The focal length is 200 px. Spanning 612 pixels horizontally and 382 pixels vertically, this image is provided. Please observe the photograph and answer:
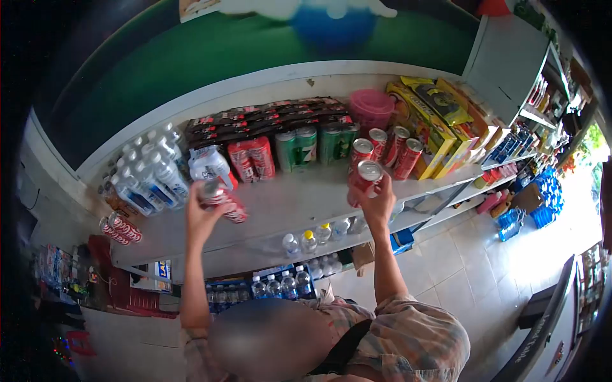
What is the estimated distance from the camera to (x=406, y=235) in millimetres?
1304

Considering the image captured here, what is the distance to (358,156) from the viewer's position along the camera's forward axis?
484mm

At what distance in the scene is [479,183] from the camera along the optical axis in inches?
49.09

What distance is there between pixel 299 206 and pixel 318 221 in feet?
0.22

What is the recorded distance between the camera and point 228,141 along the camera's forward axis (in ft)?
1.53

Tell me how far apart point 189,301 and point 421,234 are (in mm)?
1729

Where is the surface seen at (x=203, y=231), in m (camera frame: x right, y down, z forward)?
(-0.221, 0.053, 0.335)

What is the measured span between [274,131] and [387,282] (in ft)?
1.52

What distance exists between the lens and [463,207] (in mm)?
1525

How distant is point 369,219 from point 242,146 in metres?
0.37

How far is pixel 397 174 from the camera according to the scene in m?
0.58

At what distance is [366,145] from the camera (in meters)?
0.48

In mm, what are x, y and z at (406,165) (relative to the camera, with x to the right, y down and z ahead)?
(271, -116, 535)

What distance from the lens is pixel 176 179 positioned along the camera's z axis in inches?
17.00

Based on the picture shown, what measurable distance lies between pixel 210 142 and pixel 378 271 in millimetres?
527

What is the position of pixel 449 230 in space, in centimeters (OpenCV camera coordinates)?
(126.4, 24.4, 153.1)

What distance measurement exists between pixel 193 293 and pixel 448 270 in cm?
182.6

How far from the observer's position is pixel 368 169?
387 millimetres
